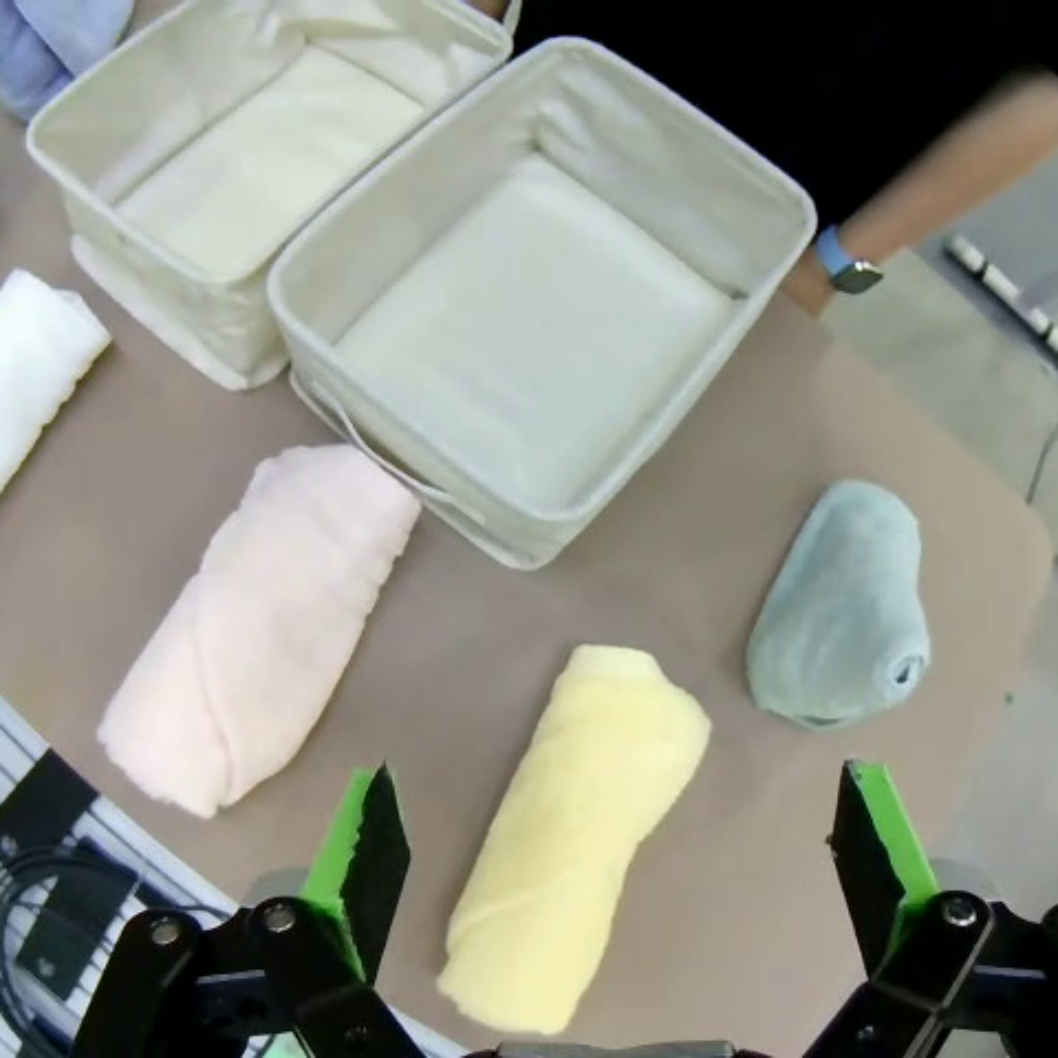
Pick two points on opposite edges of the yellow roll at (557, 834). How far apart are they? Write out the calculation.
Physical size ≈ 8.2 cm
Edge pixels: (501, 807), (626, 868)
Size in pixels = √((626 - 501)² + (868 - 807)²) = 139 px
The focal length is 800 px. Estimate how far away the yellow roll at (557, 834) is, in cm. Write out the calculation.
Depth = focal length × physical size / size in pixels = 800 × 8.2 / 139 = 47.2 cm
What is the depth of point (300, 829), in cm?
45.4
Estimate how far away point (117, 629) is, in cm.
44.3
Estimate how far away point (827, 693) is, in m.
0.44
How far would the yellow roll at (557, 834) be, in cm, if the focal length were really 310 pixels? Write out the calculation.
Depth = focal length × physical size / size in pixels = 310 × 8.2 / 139 = 18.3 cm
